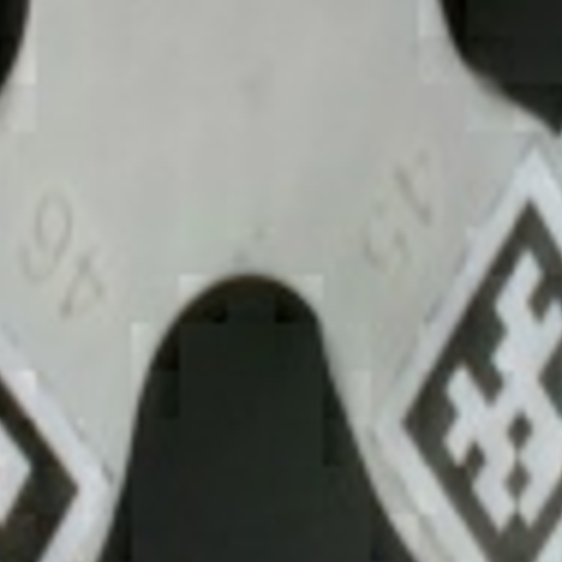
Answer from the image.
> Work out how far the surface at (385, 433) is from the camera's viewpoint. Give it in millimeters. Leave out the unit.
108
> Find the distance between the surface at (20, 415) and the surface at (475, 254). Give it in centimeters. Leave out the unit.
5.1
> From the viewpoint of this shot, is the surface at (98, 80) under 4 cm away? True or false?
False.
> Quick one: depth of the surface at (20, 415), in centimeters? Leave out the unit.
9.8
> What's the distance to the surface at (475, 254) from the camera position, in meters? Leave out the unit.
0.107
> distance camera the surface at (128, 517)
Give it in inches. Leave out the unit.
5.8
